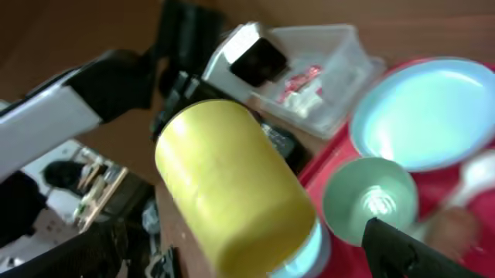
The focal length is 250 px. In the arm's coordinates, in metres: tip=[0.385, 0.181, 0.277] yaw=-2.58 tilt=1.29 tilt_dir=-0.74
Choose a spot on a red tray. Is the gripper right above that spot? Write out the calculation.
Red tray: pixel (437, 181)
Where the gripper would land: below the picture
Error right in the picture ≈ 0.061 m
Error up in the picture ≈ 0.134 m
Picture right, in the arm's axes = (cos(yaw), sin(yaw)) = (cos(-2.58), sin(-2.58)) = (-0.846, -0.533)
Picture up, in the arm's axes = (-sin(yaw), cos(yaw)) = (0.533, -0.846)
Move = error right * picture right + error up * picture up = 0.061 * (-0.846, -0.533) + 0.134 * (0.533, -0.846) = (0.020, -0.146) m
Target = tip + move = (0.385, 0.181) + (0.020, -0.146) = (0.405, 0.035) m
Length of the move = sqrt(0.020^2 + (-0.146)^2) = 0.147 m
Lined up (within 0.02 m)? 0.147 >= 0.02, so no
